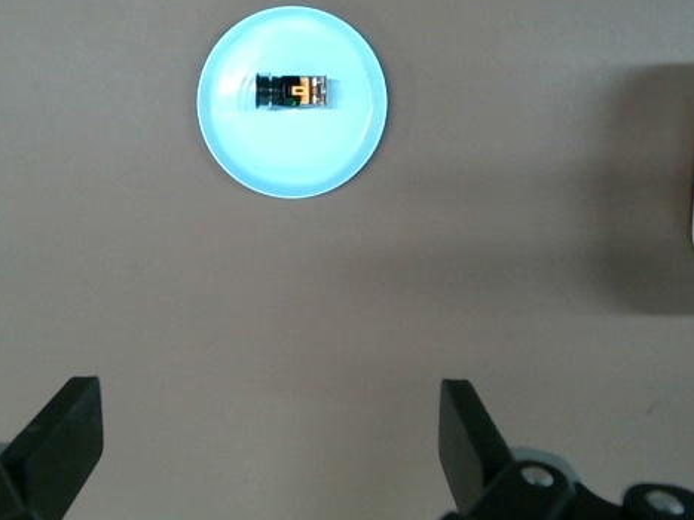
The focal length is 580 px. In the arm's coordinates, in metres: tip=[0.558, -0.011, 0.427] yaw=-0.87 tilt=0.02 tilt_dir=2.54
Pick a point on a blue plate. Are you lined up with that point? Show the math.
Blue plate: pixel (235, 143)
Going straight down, the gripper lands at: (306, 214)
Gap right in the picture ≈ -0.069 m
Gap up in the picture ≈ 0.075 m
Picture right, in the arm's axes = (cos(yaw), sin(yaw)) = (cos(-0.87), sin(-0.87)) = (0.645, -0.764)
Picture up, in the arm's axes = (-sin(yaw), cos(yaw)) = (0.764, 0.645)
Move = gap right * picture right + gap up * picture up = -0.069 * (0.645, -0.764) + 0.075 * (0.764, 0.645) = (0.013, 0.101) m
Goal = tip + move = (0.558, -0.011) + (0.013, 0.101) = (0.571, 0.090) m
Distance to move = sqrt(0.013^2 + 0.101^2) = 0.102 m
Lined up (within 0.02 m)? 0.102 >= 0.02, so no
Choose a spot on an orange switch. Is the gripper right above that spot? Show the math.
Orange switch: pixel (292, 94)
Going straight down, the gripper lands at: (306, 214)
Gap right in the picture ≈ -0.010 m
Gap up in the picture ≈ 0.120 m
Picture right, in the arm's axes = (cos(yaw), sin(yaw)) = (cos(-0.87), sin(-0.87)) = (0.645, -0.764)
Picture up, in the arm's axes = (-sin(yaw), cos(yaw)) = (0.764, 0.645)
Move = gap right * picture right + gap up * picture up = -0.010 * (0.645, -0.764) + 0.120 * (0.764, 0.645) = (0.085, 0.085) m
Goal = tip + move = (0.558, -0.011) + (0.085, 0.085) = (0.643, 0.074) m
Distance to move = sqrt(0.085^2 + 0.085^2) = 0.120 m
Lined up (within 0.02 m)? 0.120 >= 0.02, so no
